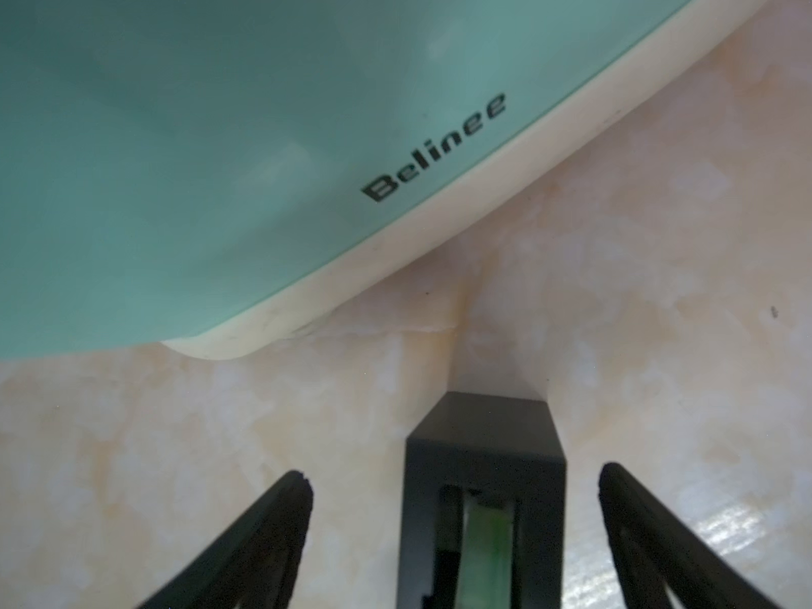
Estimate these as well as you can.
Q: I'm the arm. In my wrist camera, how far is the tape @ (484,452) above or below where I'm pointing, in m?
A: 0.012 metres up
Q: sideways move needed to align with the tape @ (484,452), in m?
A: 0.008 metres right
